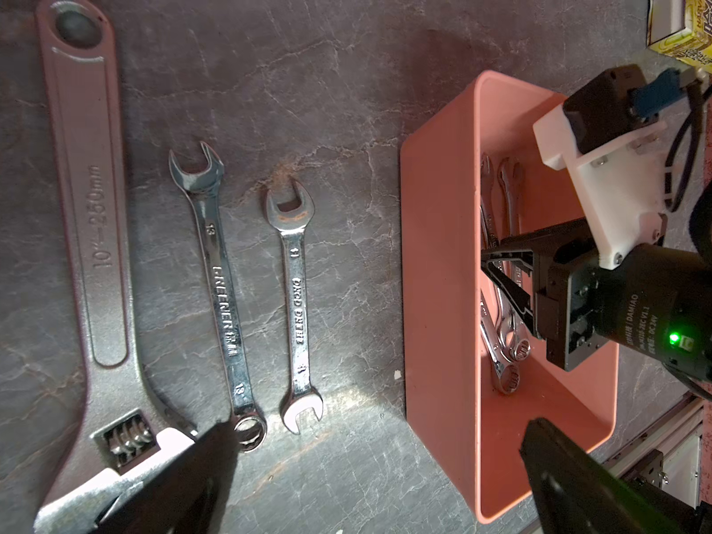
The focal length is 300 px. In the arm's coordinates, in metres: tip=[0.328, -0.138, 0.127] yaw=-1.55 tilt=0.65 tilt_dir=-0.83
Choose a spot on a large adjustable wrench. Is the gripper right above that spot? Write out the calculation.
Large adjustable wrench: pixel (133, 436)
Going straight down, the gripper lands at: (296, 340)
Gap right in the image ≈ -0.083 m
Gap up in the image ≈ -0.032 m
Image right, in the arm's axes = (cos(yaw), sin(yaw)) = (cos(-1.55), sin(-1.55)) = (0.021, -1.000)
Image up, in the arm's axes = (-sin(yaw), cos(yaw)) = (1.000, 0.021)
Move = gap right * image right + gap up * image up = -0.083 * (0.021, -1.000) + (-0.032) * (1.000, 0.021) = (-0.034, 0.082) m
New position = tip + move = (0.328, -0.138) + (-0.034, 0.082) = (0.294, -0.056) m
Distance to move = sqrt((-0.034)^2 + 0.082^2) = 0.089 m
Lined up (within 0.02 m)? 0.089 >= 0.02, so no
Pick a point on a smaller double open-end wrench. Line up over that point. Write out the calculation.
Smaller double open-end wrench: pixel (290, 221)
Going straight down, the gripper lands at: (296, 340)
Gap right in the image ≈ -0.003 m
Gap up in the image ≈ 0.070 m
Image right, in the arm's axes = (cos(yaw), sin(yaw)) = (cos(-1.55), sin(-1.55)) = (0.021, -1.000)
Image up, in the arm's axes = (-sin(yaw), cos(yaw)) = (1.000, 0.021)
Move = gap right * image right + gap up * image up = -0.003 * (0.021, -1.000) + 0.070 * (1.000, 0.021) = (0.070, 0.004) m
New position = tip + move = (0.328, -0.138) + (0.070, 0.004) = (0.398, -0.134) m
Distance to move = sqrt(0.070^2 + 0.004^2) = 0.070 m
Lined up already (within 0.02 m)? 0.070 >= 0.02, so no
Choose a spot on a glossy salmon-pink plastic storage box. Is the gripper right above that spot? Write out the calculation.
Glossy salmon-pink plastic storage box: pixel (468, 423)
Going straight down, the gripper lands at: (296, 340)
Gap right in the image ≈ 0.076 m
Gap up in the image ≈ -0.037 m
Image right, in the arm's axes = (cos(yaw), sin(yaw)) = (cos(-1.55), sin(-1.55)) = (0.021, -1.000)
Image up, in the arm's axes = (-sin(yaw), cos(yaw)) = (1.000, 0.021)
Move = gap right * image right + gap up * image up = 0.076 * (0.021, -1.000) + (-0.037) * (1.000, 0.021) = (-0.035, -0.077) m
New position = tip + move = (0.328, -0.138) + (-0.035, -0.077) = (0.293, -0.215) m
Distance to move = sqrt((-0.035)^2 + (-0.077)^2) = 0.085 m
Lined up (within 0.02 m)? 0.085 >= 0.02, so no
